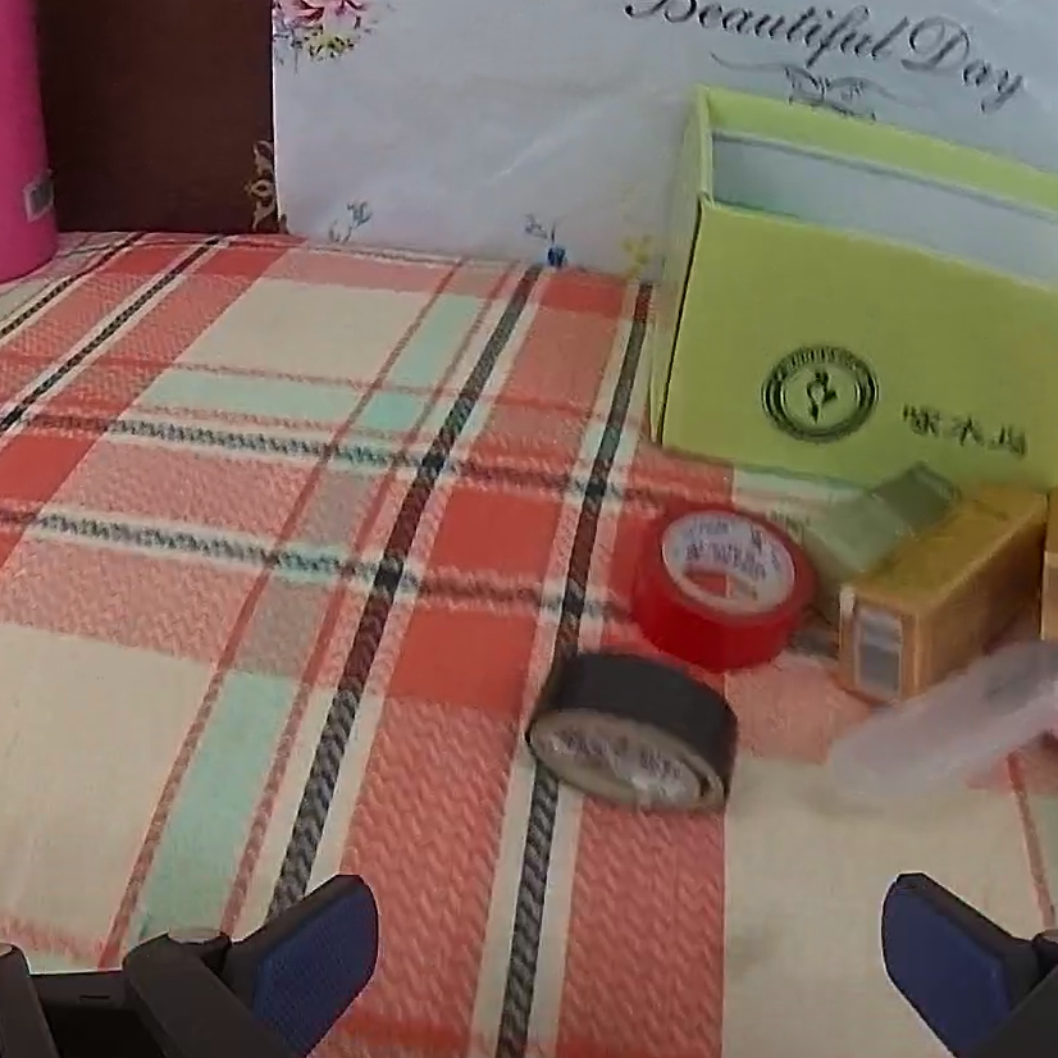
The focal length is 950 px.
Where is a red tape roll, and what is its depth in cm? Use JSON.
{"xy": [721, 589], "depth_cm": 23.9}
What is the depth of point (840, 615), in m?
0.23
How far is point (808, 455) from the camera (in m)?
0.30
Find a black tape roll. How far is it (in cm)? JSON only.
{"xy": [623, 728], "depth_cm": 19.5}
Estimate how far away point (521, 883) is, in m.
0.19
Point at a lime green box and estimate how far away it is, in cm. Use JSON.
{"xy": [871, 300], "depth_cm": 25.4}
